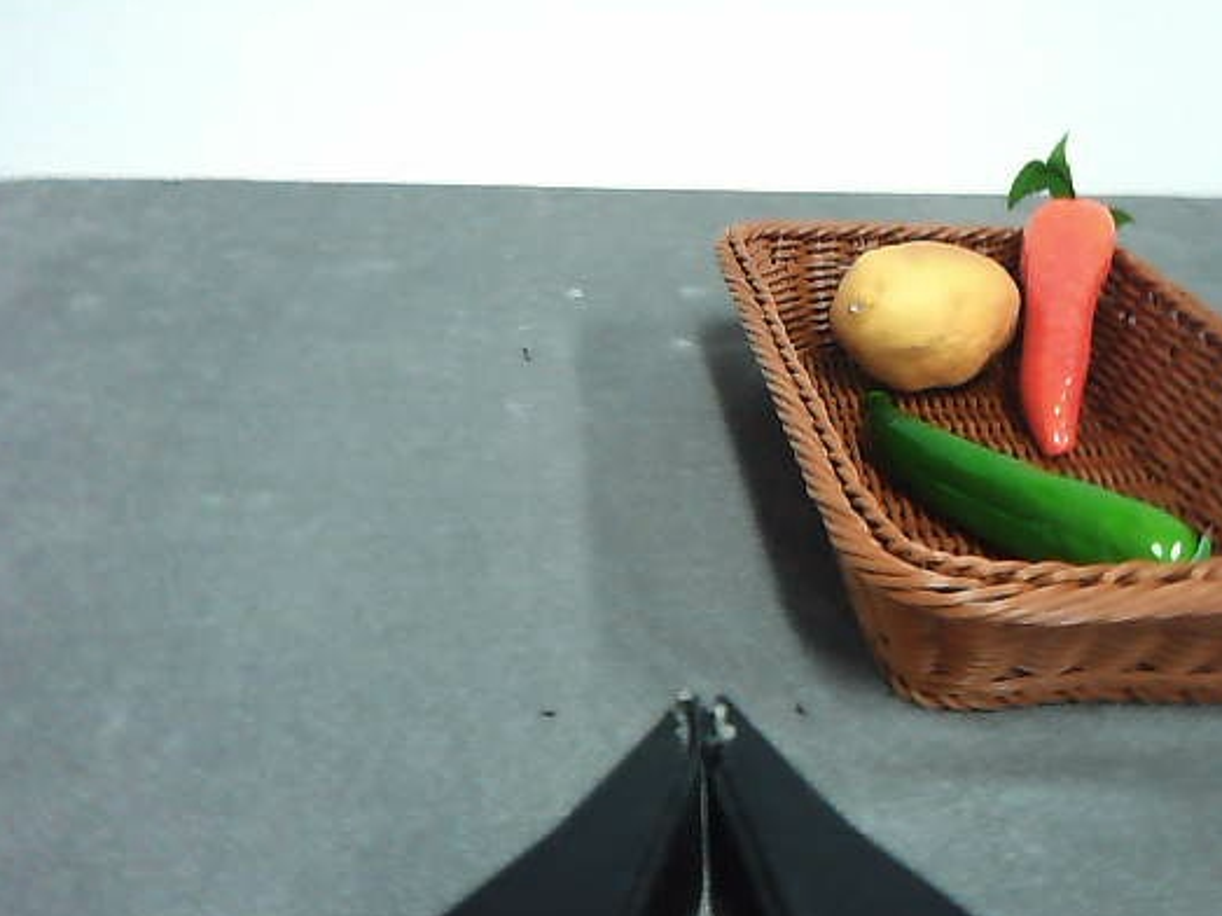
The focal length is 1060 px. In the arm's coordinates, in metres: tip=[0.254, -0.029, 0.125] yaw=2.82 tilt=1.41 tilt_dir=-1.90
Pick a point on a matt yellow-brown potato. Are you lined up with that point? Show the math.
Matt yellow-brown potato: at (926, 311)
Spot straight below the gripper: below the picture
Gap right in the picture ≈ 0.096 m
Gap up in the picture ≈ 0.320 m
Picture right, in the arm's axes = (cos(yaw), sin(yaw)) = (cos(2.82), sin(2.82)) = (-0.949, 0.316)
Picture up, in the arm's axes = (-sin(yaw), cos(yaw)) = (-0.316, -0.949)
Move = gap right · picture right + gap up · picture up = 0.096 · (-0.949, 0.316) + 0.320 · (-0.316, -0.949) = (-0.192, -0.273) m
Target = tip + move = (0.254, -0.029) + (-0.192, -0.273) = (0.062, -0.302) m
Length of the move = √((-0.192)² + (-0.273)²) = 0.334 m
Lined up (within 0.02 m)? 0.334 ≥ 0.02, so no
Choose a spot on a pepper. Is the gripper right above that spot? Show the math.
Pepper: at (1019, 494)
Spot straight below the gripper: below the picture
Gap right in the picture ≈ 0.111 m
Gap up in the picture ≈ 0.208 m
Picture right, in the arm's axes = (cos(yaw), sin(yaw)) = (cos(2.82), sin(2.82)) = (-0.949, 0.316)
Picture up, in the arm's axes = (-sin(yaw), cos(yaw)) = (-0.316, -0.949)
Move = gap right · picture right + gap up · picture up = 0.111 · (-0.949, 0.316) + 0.208 · (-0.316, -0.949) = (-0.171, -0.162) m
Target = tip + move = (0.254, -0.029) + (-0.171, -0.162) = (0.083, -0.191) m
Length of the move = √((-0.171)² + (-0.162)²) = 0.236 m
Lined up (within 0.02 m)? 0.236 ≥ 0.02, so no
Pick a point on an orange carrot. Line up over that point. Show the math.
Orange carrot: at (1061, 316)
Spot straight below the gripper: below the picture
Gap right in the picture ≈ 0.157 m
Gap up in the picture ≈ 0.334 m
Picture right, in the arm's axes = (cos(yaw), sin(yaw)) = (cos(2.82), sin(2.82)) = (-0.949, 0.316)
Picture up, in the arm's axes = (-sin(yaw), cos(yaw)) = (-0.316, -0.949)
Move = gap right · picture right + gap up · picture up = 0.157 · (-0.949, 0.316) + 0.334 · (-0.316, -0.949) = (-0.255, -0.267) m
Target = tip + move = (0.254, -0.029) + (-0.255, -0.267) = (-0.001, -0.296) m
Length of the move = √((-0.255)² + (-0.267)²) = 0.369 m
Lined up already (within 0.02 m)? 0.369 ≥ 0.02, so no
